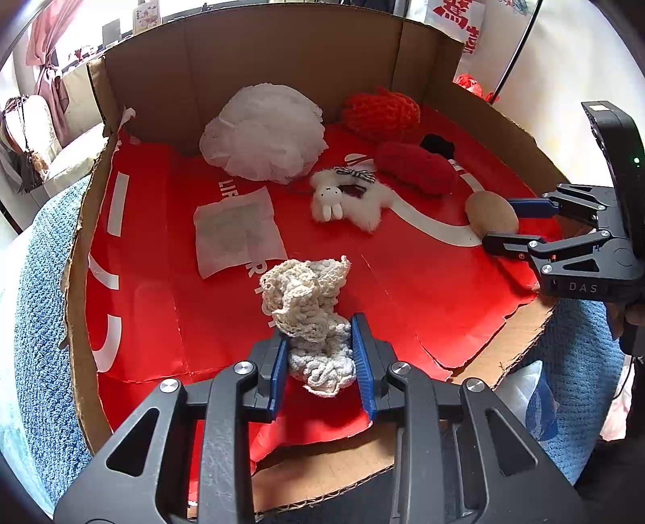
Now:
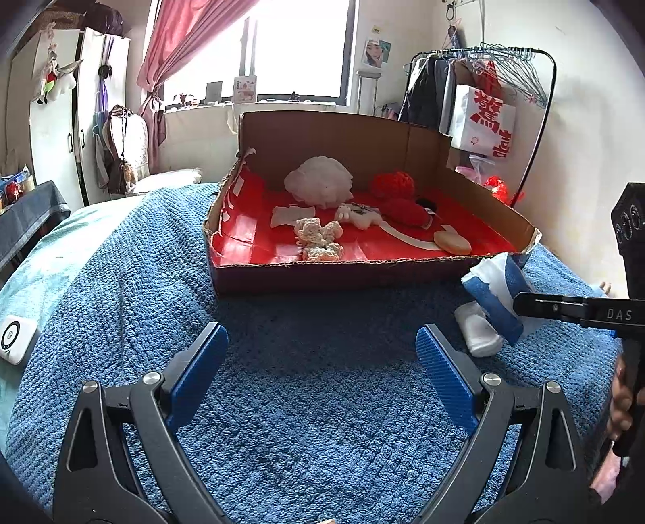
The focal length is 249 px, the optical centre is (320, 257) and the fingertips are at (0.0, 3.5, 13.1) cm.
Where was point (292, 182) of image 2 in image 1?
[214, 148]
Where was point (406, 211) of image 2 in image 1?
[423, 171]
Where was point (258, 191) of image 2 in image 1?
[158, 188]
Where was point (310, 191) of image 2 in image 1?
[252, 162]
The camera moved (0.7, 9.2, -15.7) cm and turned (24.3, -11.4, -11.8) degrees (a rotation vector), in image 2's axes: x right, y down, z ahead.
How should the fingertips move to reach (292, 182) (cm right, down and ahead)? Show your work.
Same point in image 1: (214, 148)
Lens distortion: too large to triangulate
Depth ≈ 35.0 cm
Right of the camera ≈ -4.1 cm
Down from the camera ≈ -11.0 cm
From the fingertips = (right, down, depth) - fingertips = (-4.1, -11.0, 35.0) - (0.0, 3.5, 13.1) = (-4.1, -14.5, 21.9) cm
Between the fingers? no
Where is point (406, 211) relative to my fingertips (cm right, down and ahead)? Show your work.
Same point in image 1: (423, 171)
Lens distortion: noticeable, but triangulation still works here
Without the rotation = (423, 171) rotated by (-24.3, 11.4, 11.8) degrees = (488, 306)
Parallax in y = 306 - 211 = 95 px
Pixels from centre = 306 - 257 = 49 px
Depth = (focal length · move down - pixels from centre · move ahead) / parallax = (249 · 9.2 - 49 · (-15.7)) / 95 = (2290.8 - (-769.3)) / 95 = 3060.1 / 95 = 32.2 cm
Right of the camera ≈ 11.7 cm
Down from the camera ≈ -6.3 cm
From the fingertips = (right, down, depth) - fingertips = (11.7, -6.3, 32.2) - (0.0, 3.5, 13.1) = (11.7, -9.8, 19.1) cm
Between the fingers? no
